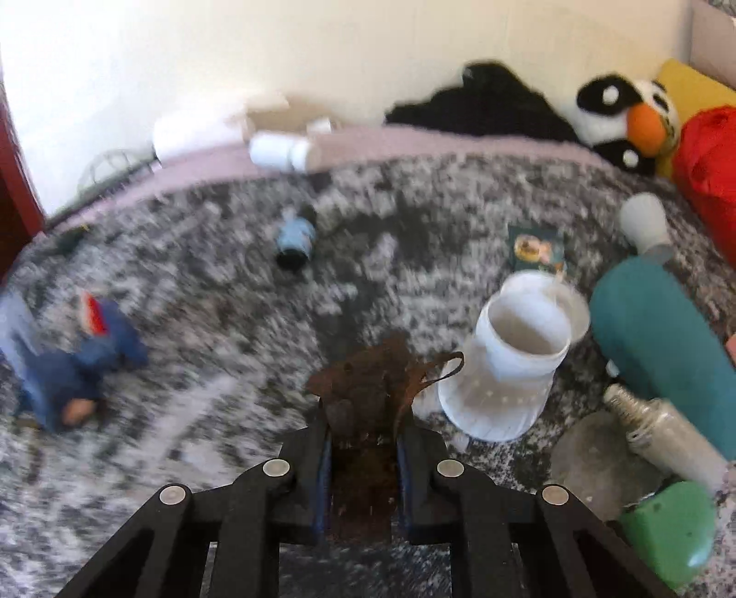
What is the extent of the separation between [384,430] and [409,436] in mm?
11

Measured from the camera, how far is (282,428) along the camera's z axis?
0.151 m

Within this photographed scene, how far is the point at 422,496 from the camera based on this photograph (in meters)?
0.068

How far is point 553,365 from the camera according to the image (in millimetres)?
109

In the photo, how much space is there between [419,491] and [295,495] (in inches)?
1.36

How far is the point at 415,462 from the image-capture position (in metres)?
0.081

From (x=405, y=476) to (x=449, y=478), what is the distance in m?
0.013

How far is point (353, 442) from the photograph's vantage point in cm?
9.8

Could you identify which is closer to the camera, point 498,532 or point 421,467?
point 498,532

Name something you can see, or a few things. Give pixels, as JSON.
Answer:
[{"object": "small blue bottle", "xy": [295, 239]}, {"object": "white jar", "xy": [515, 359]}, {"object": "penguin plush", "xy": [630, 119]}, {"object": "thin strap", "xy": [461, 363]}, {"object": "card", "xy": [538, 248]}, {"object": "silver tube", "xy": [667, 428]}]

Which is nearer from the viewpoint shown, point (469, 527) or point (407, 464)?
point (469, 527)

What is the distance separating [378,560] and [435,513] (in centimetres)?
7.8

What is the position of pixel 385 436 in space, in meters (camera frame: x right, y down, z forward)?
(0.008, 0.046, 0.099)

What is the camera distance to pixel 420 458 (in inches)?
3.24

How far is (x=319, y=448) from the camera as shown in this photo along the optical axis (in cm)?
8.8

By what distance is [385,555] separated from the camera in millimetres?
103

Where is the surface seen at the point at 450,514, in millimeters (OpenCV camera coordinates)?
(23, 54, 61)
